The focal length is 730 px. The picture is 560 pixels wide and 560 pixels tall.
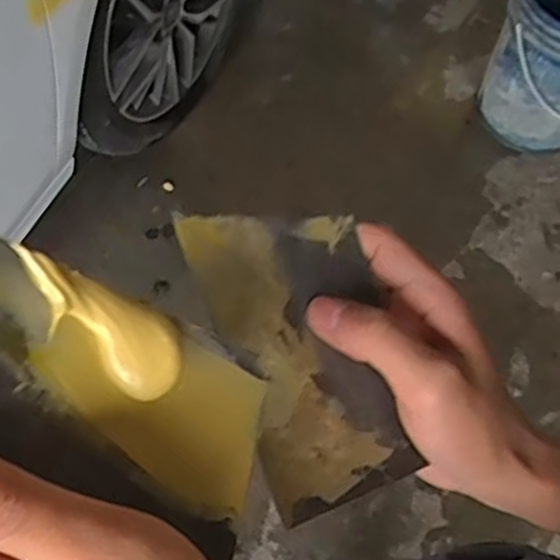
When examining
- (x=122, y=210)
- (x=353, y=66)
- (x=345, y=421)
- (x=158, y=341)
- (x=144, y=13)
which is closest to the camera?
(x=158, y=341)

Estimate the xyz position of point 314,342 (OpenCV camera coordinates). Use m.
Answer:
(0.014, 0.026, 0.305)

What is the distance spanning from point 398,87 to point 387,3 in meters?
0.20

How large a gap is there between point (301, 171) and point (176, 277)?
0.37 meters

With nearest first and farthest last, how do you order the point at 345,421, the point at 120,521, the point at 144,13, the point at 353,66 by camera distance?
1. the point at 120,521
2. the point at 345,421
3. the point at 144,13
4. the point at 353,66

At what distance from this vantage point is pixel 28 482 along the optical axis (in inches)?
7.01

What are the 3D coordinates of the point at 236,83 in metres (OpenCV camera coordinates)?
(-0.108, -0.471, 1.821)

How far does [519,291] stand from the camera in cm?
159.8

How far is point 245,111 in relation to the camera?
182.0 centimetres

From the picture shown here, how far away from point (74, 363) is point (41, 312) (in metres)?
0.02

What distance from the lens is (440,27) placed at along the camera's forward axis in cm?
189.6

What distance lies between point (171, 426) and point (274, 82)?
66.70 inches

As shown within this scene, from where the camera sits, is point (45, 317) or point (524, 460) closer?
point (45, 317)

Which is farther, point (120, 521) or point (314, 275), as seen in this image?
point (314, 275)

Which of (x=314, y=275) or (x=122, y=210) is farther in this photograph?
(x=122, y=210)

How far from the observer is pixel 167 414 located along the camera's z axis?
22.6cm

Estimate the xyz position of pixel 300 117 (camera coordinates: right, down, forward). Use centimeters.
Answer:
(4.8, -39.1, 182.5)

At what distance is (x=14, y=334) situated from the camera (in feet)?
0.64

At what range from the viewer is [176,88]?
1.67 metres

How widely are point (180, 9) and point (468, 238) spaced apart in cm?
79.6

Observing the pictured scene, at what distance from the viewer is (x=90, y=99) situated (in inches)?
53.03

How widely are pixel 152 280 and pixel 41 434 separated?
4.394 feet

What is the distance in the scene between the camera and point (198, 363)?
23.9 centimetres
